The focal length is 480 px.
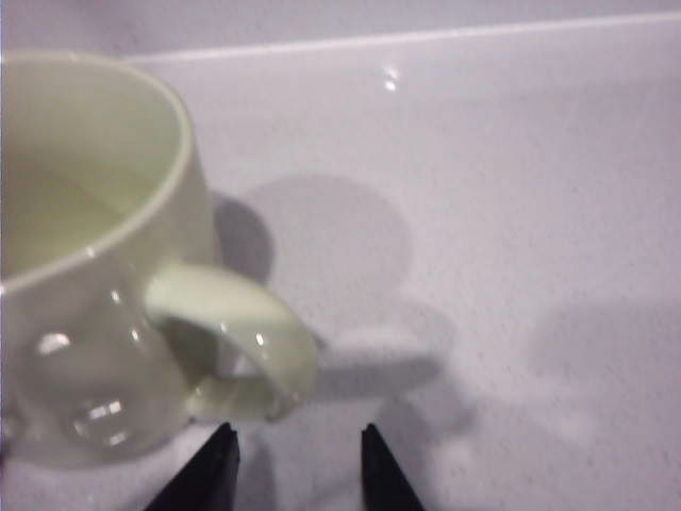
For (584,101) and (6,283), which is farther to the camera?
(584,101)

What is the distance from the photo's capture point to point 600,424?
0.531 feet

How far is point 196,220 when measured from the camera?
0.386ft

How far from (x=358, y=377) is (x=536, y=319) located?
74mm

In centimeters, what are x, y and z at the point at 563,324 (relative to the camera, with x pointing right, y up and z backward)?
(8.4, -2.7, -18.8)

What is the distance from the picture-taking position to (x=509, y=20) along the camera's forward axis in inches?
13.83

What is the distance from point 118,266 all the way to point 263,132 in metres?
0.19

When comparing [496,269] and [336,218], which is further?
[336,218]

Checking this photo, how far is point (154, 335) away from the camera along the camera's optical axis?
11.7 cm

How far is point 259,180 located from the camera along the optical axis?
24.6 cm

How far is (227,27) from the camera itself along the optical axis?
1.059 ft

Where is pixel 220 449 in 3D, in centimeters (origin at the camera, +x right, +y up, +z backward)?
(-2.3, -3.6, -9.0)

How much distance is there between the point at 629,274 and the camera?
20.5 centimetres

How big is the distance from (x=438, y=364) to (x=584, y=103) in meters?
0.21

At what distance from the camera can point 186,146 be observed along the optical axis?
11.5 cm

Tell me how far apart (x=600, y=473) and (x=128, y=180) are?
0.587 ft

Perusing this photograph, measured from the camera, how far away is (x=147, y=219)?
0.10 m

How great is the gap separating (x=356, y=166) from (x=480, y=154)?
0.07 metres

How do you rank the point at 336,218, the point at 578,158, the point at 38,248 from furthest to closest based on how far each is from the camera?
the point at 578,158 > the point at 336,218 > the point at 38,248

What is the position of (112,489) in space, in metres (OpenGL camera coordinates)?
(-0.072, -0.072, -0.148)

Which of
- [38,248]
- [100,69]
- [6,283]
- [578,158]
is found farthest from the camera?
[578,158]

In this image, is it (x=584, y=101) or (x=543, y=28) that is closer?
(x=584, y=101)

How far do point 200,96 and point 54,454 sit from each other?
0.22 meters
